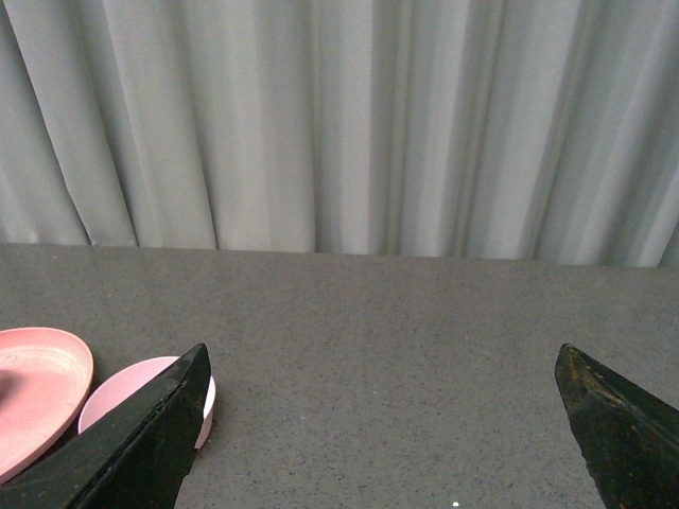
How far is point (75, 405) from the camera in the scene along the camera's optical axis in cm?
42.4

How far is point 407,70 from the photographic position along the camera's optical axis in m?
0.630

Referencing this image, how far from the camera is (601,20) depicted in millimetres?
575

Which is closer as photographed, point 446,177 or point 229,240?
point 446,177

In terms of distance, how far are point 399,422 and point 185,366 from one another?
1.272 ft

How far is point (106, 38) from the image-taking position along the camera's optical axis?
1.925ft

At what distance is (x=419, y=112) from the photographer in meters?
0.652

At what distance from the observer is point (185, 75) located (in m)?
0.609

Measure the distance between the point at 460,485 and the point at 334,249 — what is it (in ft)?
1.544

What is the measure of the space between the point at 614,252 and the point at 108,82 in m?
0.877

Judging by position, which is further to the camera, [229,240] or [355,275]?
[229,240]

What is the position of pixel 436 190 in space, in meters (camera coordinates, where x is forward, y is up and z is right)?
(0.696, 0.114, 0.159)

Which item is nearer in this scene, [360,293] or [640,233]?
[360,293]

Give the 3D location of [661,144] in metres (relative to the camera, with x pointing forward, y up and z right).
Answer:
(0.636, 0.175, 0.488)

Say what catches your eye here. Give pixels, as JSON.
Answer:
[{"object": "bowl", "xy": [122, 390]}]

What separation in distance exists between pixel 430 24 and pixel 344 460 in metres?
0.564

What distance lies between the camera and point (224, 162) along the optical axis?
0.678 metres

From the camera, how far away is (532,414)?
1.453ft
